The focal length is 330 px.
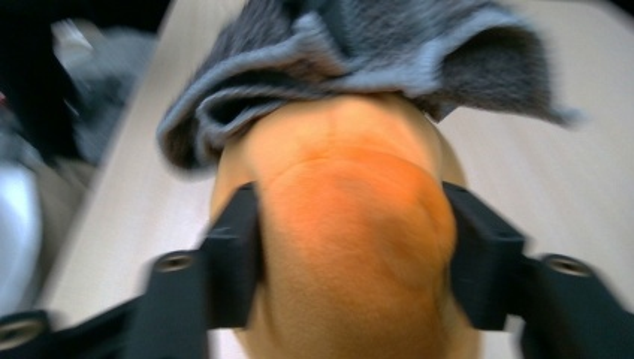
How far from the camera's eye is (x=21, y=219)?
10.48 inches

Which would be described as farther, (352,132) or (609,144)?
(609,144)

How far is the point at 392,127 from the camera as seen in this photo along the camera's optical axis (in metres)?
0.08

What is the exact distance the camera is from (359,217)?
2.77 inches

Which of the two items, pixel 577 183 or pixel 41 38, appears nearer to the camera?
pixel 577 183

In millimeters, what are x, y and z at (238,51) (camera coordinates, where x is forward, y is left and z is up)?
(99, 24, 39)

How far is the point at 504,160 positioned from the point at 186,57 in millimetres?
298

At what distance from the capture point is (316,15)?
92 millimetres

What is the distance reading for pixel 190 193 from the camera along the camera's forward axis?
21.3 cm

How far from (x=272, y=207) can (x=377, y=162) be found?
2.6 cm

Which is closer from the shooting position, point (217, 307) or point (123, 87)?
point (217, 307)

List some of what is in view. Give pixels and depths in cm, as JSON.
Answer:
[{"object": "smooth matt orange ball", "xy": [352, 225], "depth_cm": 7.0}]

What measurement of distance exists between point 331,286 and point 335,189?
0.82 inches

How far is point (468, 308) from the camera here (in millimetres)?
73

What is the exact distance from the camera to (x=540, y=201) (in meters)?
0.23

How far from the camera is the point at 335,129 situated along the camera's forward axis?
0.08 meters

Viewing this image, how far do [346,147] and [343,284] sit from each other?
0.03 metres

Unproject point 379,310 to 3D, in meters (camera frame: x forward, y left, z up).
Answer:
(0.068, -0.013, -0.028)
